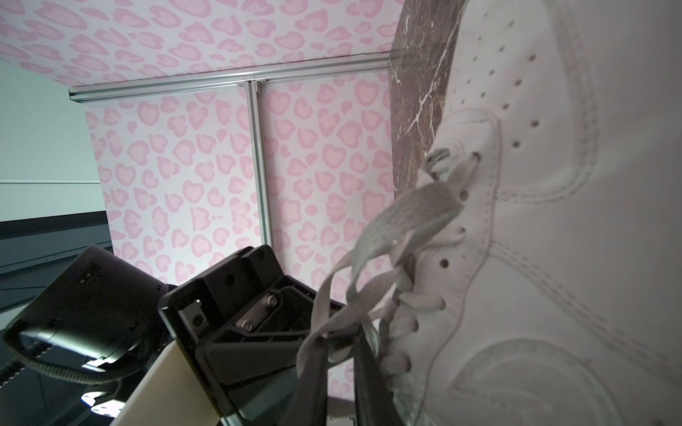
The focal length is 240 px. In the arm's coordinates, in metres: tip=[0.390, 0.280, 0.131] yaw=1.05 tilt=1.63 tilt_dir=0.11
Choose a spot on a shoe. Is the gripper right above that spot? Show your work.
Shoe: at (531, 330)
Spot straight below the gripper: (395, 349)
Error right in the picture ≈ -0.026 m (measured in the arm's xy plane; from this camera angle, the point appears right of the landing spot)
Error up in the picture ≈ -0.005 m (measured in the arm's xy plane; from this camera angle, the point appears above the landing spot)
Picture right, in the arm's axes = (cos(yaw), sin(yaw)) = (cos(1.05), sin(1.05)) = (0.498, 0.867)
Picture up, in the arm's axes = (-sin(yaw), cos(yaw)) = (-0.867, 0.498)
Move = error right × picture right + error up × picture up = -0.026 × (0.498, 0.867) + (-0.005) × (-0.867, 0.498) = (-0.009, -0.025) m
Goal = tip + move = (0.390, 0.280) + (-0.009, -0.025) = (0.381, 0.255) m
Length of the move = √((-0.009)² + (-0.025)²) = 0.027 m
Lined up (within 0.02 m)? 0.027 ≥ 0.02, so no
